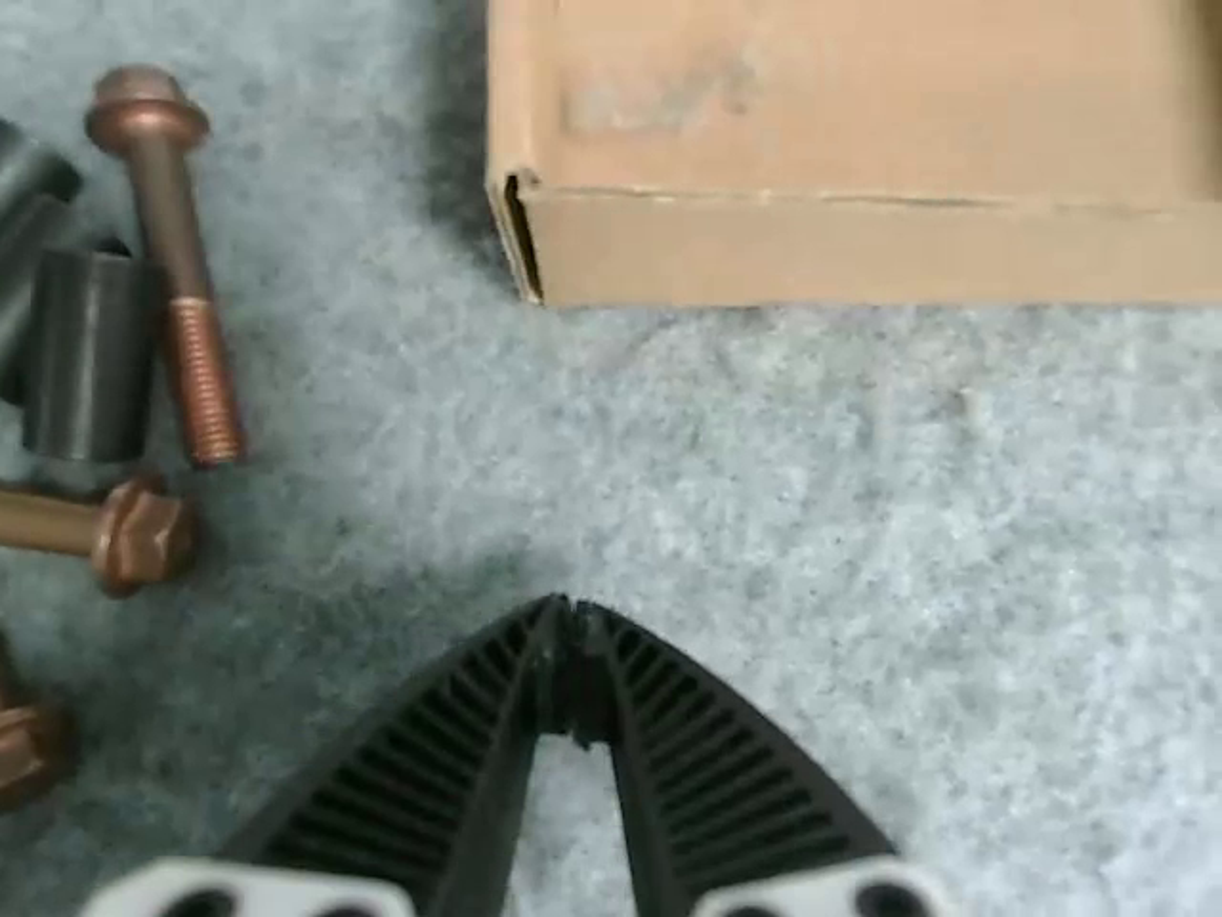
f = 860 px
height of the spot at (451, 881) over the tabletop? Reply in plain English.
It's 2.2 inches up.
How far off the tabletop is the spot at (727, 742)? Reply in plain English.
Its height is 1.6 inches.
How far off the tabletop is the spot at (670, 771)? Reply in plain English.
Its height is 1.8 inches.
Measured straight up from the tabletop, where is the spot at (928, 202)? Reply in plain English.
It's 1.3 inches up.
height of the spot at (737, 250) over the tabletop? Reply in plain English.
Its height is 0.9 inches.
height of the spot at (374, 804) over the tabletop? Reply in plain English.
Its height is 2.1 inches.
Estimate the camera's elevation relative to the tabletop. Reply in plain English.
It's 5.7 inches up.
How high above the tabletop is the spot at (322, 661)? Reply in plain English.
Its height is 0.0 inches.
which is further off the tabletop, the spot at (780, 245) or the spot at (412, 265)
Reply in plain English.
The spot at (780, 245) is higher.
